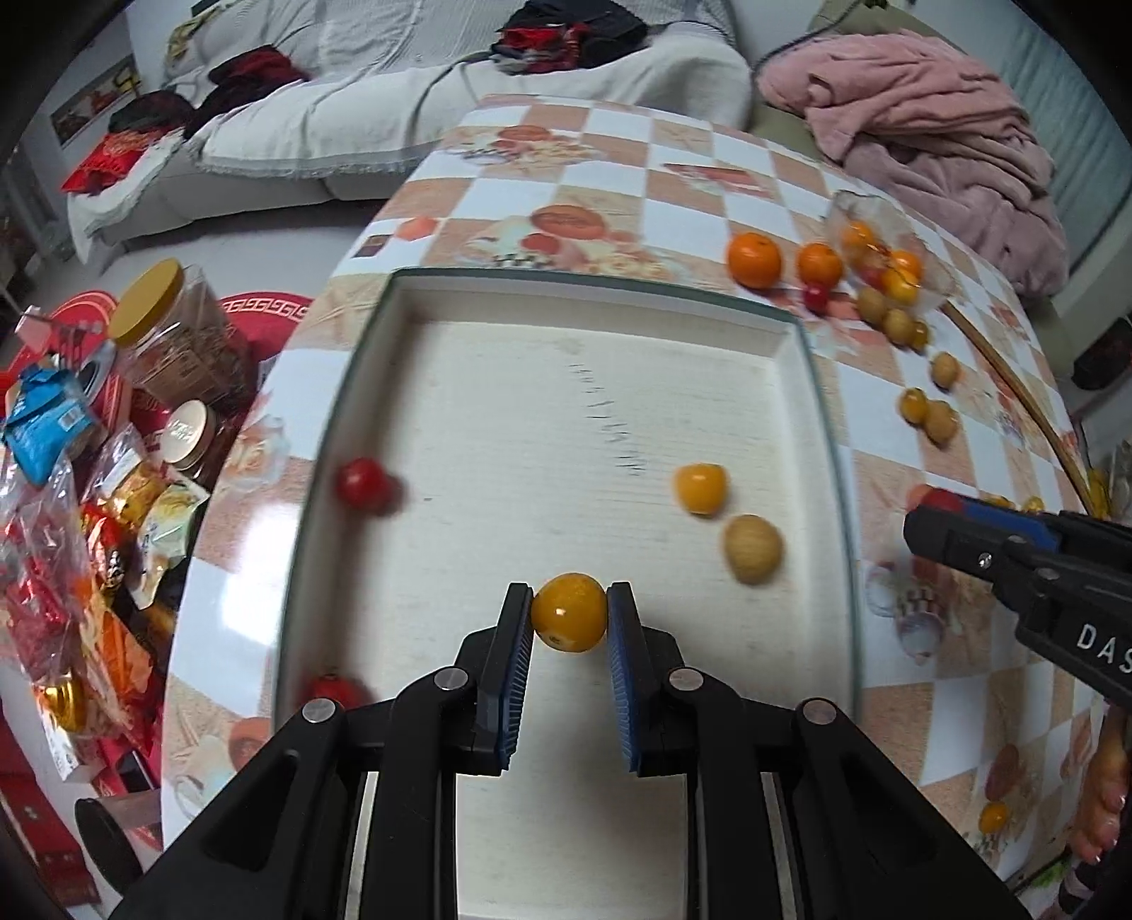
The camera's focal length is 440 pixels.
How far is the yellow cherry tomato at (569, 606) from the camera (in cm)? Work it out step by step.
Real size ≈ 2.1 cm
Edge pixels: (569, 573), (569, 651)
Apparent size = 651 − 573 = 78 px
Depth = focal length × real size / apparent size = 440 × 2.1 / 78 = 11.8 cm
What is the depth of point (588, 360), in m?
0.209
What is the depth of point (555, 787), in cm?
13.5
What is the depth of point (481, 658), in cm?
8.7
